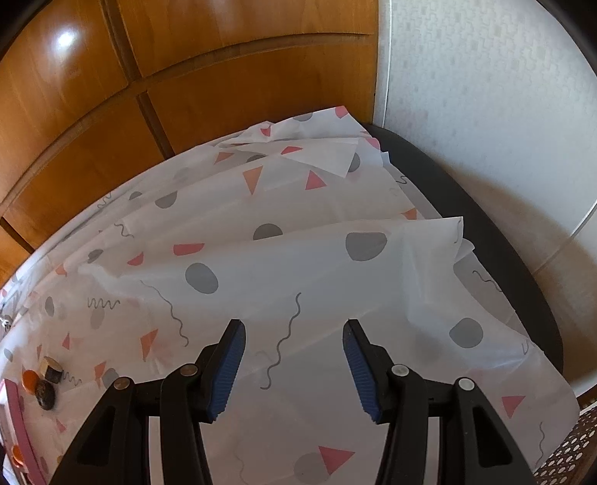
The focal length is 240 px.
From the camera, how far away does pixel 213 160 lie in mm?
317

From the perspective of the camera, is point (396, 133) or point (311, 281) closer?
point (311, 281)

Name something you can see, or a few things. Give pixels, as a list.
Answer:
- wall (491,89)

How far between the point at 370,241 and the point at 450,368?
132mm

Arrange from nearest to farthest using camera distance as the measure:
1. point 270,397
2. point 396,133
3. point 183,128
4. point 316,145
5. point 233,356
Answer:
point 233,356, point 270,397, point 316,145, point 183,128, point 396,133

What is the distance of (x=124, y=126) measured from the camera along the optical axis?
0.245 meters

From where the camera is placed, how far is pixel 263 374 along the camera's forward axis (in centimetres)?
16.3

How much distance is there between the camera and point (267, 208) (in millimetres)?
259

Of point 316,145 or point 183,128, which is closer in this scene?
point 316,145

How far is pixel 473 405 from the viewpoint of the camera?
4.7cm

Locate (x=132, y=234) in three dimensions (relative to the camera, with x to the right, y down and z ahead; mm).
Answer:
(-201, -14, 237)

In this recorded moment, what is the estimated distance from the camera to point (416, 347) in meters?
0.164

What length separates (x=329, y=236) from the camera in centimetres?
17.3

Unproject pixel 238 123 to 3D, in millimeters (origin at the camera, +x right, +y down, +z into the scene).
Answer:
(-93, -191, 337)

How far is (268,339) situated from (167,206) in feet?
0.614

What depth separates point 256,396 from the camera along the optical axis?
15.4 cm

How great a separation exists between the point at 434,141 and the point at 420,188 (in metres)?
0.127

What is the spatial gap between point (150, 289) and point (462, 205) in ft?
1.275
